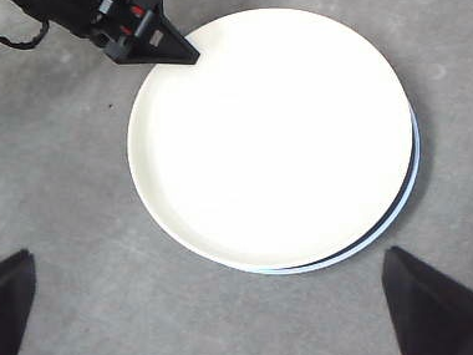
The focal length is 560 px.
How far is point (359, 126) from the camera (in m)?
0.420
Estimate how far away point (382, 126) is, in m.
0.412
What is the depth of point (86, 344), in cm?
39.6
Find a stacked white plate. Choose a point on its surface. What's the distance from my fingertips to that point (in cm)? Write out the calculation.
Where the fingertips would meet: pixel (213, 266), depth: about 12.3 cm
Stacked white plate: pixel (268, 140), depth: about 43.4 cm
Forward = object depth - fingertip depth = 43.4 - 12.3 = 31.1 cm
Right of the fingertips: about 4.5 cm
Down from the fingertips: about -2.3 cm
Straight-line distance = sqrt(forward^2 + right^2 + down^2) = sqrt(31.1^2 + 4.5^2 + (-2.3)^2) = 31.5 cm
